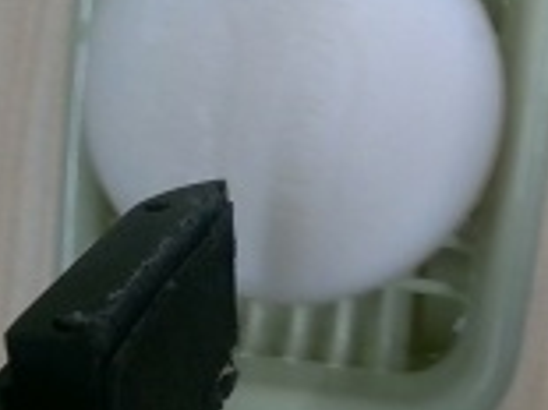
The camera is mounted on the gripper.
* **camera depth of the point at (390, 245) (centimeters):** 13.0
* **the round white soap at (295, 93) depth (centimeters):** 12.6
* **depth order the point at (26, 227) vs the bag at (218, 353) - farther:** no bag visible
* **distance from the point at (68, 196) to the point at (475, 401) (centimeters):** 8.4
